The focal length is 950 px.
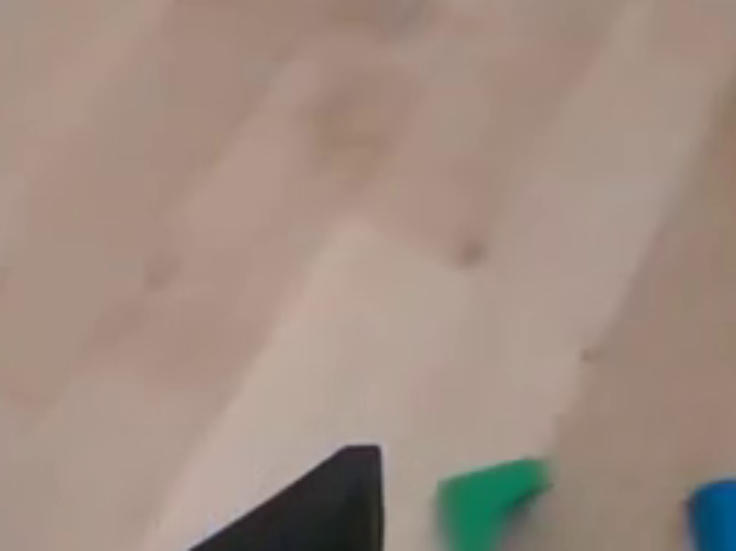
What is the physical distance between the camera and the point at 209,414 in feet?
0.957

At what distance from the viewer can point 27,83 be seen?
1.097ft

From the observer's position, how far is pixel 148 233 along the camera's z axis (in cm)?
31.4

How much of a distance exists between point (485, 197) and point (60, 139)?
0.139 m

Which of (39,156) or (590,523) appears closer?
(590,523)

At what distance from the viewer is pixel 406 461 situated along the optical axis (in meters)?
0.286

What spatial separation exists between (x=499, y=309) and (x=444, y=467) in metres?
0.054

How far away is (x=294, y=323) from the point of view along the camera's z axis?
11.90 inches

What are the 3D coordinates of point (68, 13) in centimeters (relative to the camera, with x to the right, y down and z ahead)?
(-10.0, -8.8, 34.5)

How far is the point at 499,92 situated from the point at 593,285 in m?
0.077

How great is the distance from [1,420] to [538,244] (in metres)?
0.173

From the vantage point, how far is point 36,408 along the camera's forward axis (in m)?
0.293

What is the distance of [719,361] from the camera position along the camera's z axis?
0.296 metres

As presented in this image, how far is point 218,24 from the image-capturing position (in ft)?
1.125

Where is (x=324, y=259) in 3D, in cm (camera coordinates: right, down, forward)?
(-1.3, -0.5, 31.0)

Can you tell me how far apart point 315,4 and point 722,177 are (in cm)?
15.5

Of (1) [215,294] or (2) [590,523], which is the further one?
(1) [215,294]

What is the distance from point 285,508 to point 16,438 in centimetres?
22.3

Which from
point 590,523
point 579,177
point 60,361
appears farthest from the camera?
point 579,177

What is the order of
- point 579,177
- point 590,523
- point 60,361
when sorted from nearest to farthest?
1. point 590,523
2. point 60,361
3. point 579,177

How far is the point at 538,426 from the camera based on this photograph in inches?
11.37

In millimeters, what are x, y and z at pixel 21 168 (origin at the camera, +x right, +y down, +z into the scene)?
(-109, -33, 323)

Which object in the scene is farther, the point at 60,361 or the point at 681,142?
the point at 681,142
